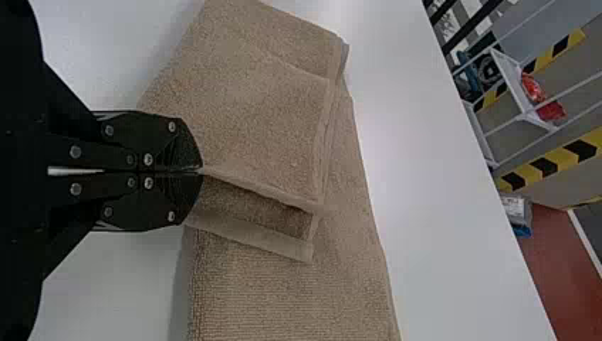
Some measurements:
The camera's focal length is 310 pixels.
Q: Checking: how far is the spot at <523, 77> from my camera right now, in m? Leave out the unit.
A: 1.809
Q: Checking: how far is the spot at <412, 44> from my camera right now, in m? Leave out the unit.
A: 0.559
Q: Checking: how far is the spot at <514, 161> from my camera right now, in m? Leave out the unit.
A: 1.972
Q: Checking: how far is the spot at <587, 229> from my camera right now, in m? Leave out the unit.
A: 2.386
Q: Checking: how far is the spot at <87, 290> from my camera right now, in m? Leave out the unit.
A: 0.181
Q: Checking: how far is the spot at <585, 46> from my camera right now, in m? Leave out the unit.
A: 1.766
